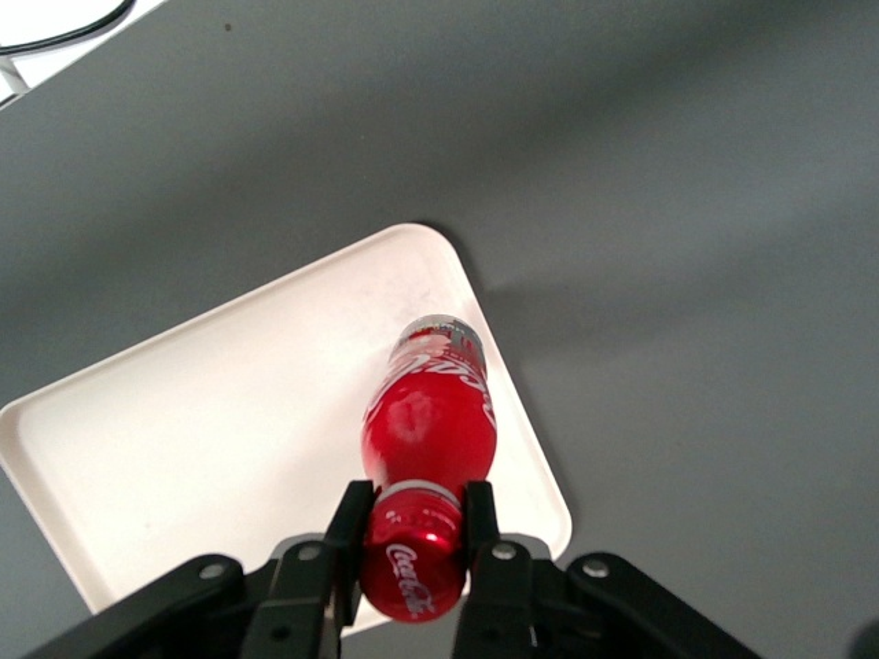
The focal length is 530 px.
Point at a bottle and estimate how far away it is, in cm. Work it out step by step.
Position in the image: (429, 440)
Edges: (364, 467), (487, 468)
Apparent size = √((487 − 364)² + (468 − 467)²) = 123 px
Real size ≈ 3.9 cm
Depth = focal length × real size ÷ apparent size = 530 × 3.9 ÷ 123 = 16.8 cm
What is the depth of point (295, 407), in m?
0.383
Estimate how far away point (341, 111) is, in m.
0.344
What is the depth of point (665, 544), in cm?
38.7
